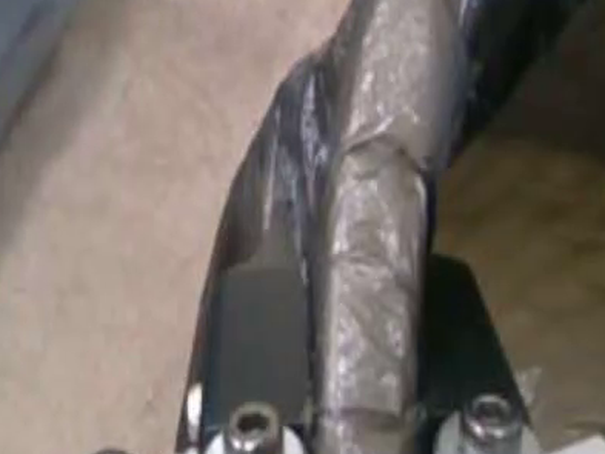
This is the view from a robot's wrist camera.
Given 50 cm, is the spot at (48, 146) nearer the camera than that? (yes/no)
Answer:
no
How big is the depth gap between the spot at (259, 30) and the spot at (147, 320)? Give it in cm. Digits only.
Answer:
22
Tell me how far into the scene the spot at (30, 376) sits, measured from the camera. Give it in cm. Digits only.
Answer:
63
